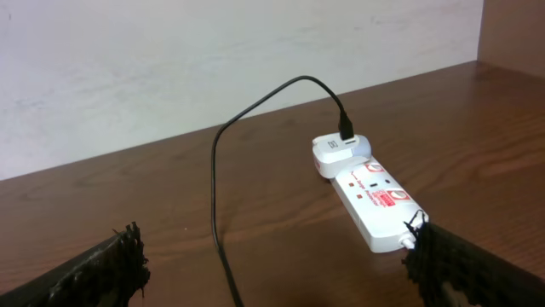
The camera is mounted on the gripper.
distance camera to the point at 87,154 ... 61.7 cm
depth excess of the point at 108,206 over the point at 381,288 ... 19.9 cm
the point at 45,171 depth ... 61.1 cm
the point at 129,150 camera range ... 61.3 cm
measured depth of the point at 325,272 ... 26.8 cm
